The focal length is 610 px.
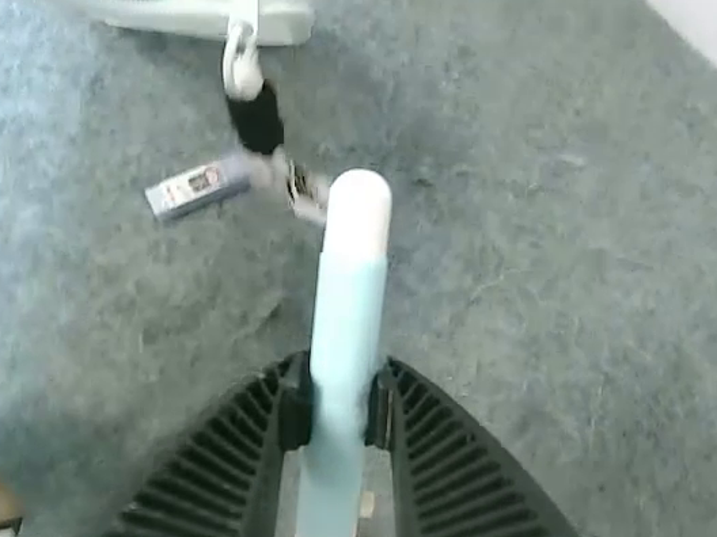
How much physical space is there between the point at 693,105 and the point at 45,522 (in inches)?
18.80

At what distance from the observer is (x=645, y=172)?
408 millimetres

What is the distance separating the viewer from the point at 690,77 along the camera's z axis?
435 millimetres

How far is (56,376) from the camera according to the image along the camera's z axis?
0.333 metres

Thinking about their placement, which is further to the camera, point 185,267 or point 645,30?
point 645,30

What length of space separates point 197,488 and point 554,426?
0.294 m

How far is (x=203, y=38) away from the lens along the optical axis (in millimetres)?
409

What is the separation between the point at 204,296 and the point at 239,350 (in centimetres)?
3.8

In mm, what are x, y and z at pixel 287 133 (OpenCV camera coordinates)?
(-45, -86, 392)

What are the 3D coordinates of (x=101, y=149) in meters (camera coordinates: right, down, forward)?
(-0.154, -0.071, 0.377)

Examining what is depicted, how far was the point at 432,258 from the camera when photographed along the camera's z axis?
1.223ft

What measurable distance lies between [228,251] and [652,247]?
26.8cm

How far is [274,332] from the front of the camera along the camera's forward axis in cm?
34.9

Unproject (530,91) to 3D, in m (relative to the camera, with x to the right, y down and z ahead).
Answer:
(0.119, -0.123, 0.422)

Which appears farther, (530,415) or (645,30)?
(645,30)

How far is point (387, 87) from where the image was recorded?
0.411m

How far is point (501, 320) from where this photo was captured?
0.364m

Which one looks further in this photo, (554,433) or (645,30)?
(645,30)

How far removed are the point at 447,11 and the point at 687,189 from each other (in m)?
0.208

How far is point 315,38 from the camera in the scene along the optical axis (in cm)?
41.9
